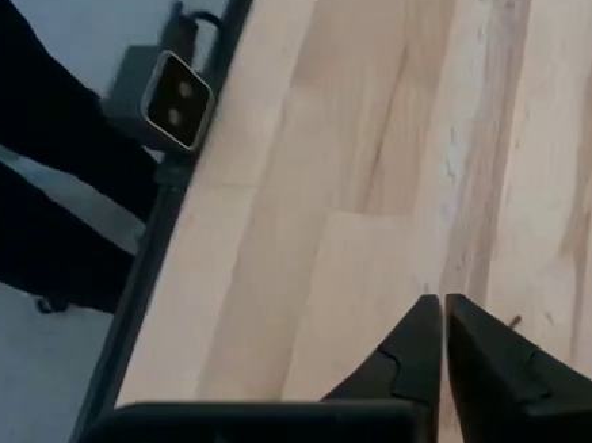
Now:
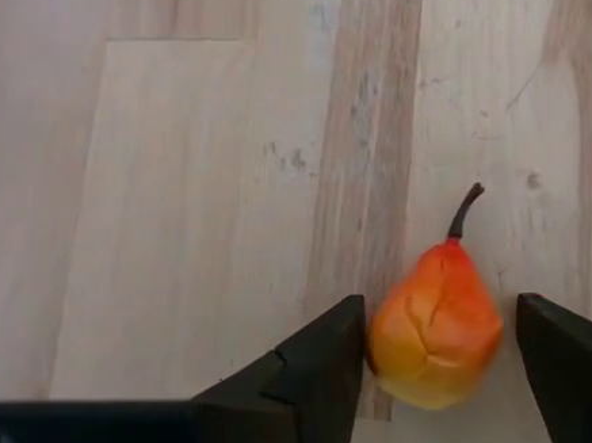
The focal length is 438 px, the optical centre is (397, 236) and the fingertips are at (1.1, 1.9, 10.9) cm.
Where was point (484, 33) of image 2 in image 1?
[529, 233]
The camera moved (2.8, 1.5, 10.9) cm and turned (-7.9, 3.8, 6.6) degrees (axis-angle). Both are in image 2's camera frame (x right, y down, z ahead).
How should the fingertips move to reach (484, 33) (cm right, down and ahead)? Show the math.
Same point in image 1: (529, 233)
Lens distortion: small
With the camera's turn undone = (529, 233) rotated by (7.9, -3.8, -6.6) degrees = (495, 159)
Parallax in y = 159 - 33 = 126 px
Pixels from centre = 159 - 236 = -77 px
Depth = (focal length × move down - pixels from centre × move ahead) / parallax = (438 × 1.5 - (-77) × 10.9) / 126 = (657 - (-839.3)) / 126 = 1496.3 / 126 = 11.9 cm
Right of the camera = (x - centre x) × depth / focal length = (484 - 397) × 11.9 / 438 = 2.4 cm
Down from the camera = (y - centre y) × depth / focal length = (33 - 236) × 11.9 / 438 = -5.5 cm
From the fingertips = (right, down, depth) - fingertips = (2.4, -5.5, 11.9) - (1.1, 1.9, 10.9) = (1.3, -7.4, 1.0) cm
Between the fingers? no
